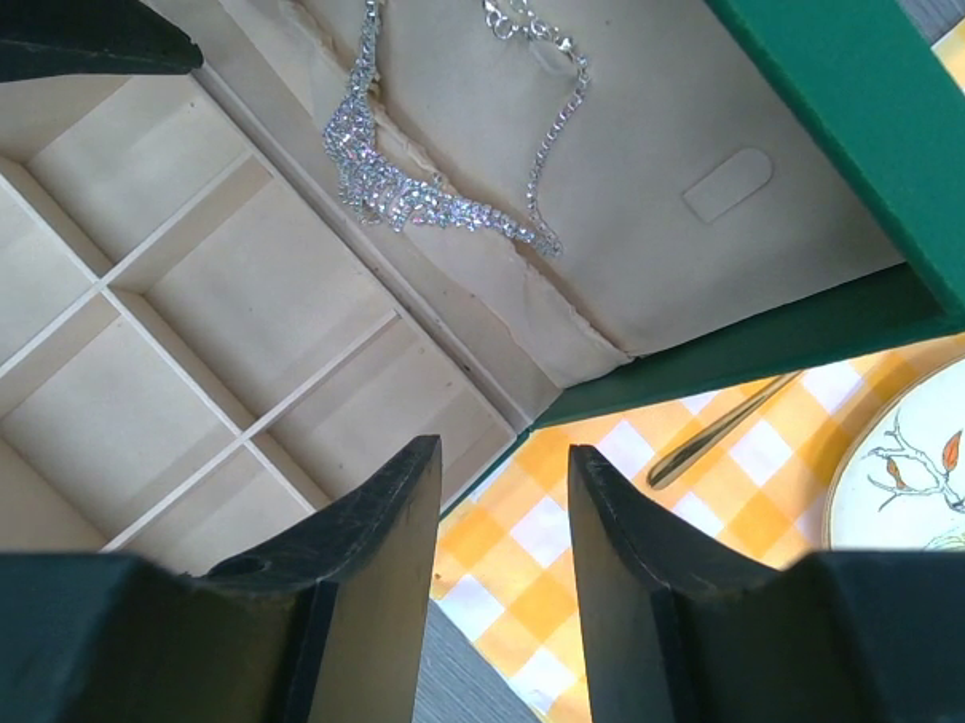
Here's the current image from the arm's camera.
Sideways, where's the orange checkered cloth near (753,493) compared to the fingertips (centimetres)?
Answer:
right 12.3 centimetres
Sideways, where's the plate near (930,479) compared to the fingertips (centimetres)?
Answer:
right 21.7 centimetres
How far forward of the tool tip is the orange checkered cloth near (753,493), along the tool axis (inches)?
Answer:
3.0 inches
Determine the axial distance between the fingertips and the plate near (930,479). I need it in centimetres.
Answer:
8.5 centimetres
